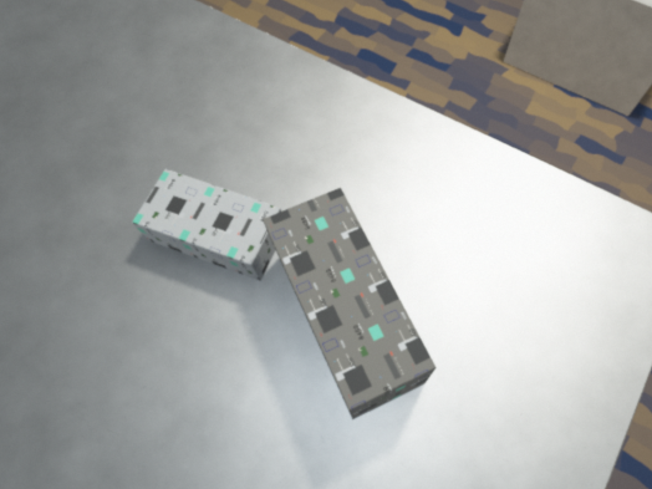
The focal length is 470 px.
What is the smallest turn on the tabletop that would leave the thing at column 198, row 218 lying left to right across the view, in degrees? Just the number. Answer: 23
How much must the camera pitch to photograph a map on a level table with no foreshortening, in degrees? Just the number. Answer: 26
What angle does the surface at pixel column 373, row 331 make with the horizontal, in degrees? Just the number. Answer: 0
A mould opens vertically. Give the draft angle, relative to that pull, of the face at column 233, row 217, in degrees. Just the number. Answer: 90
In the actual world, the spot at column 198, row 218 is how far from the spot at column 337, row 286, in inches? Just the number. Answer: 6.7
